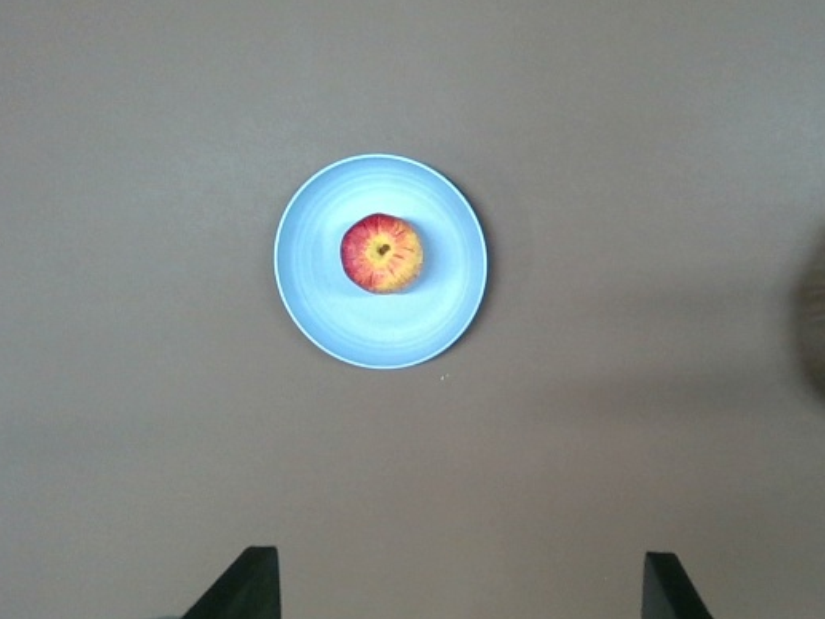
What is the separation between the fingertips and the apple in centimetres? Answer in JSON.
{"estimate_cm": 41.5}
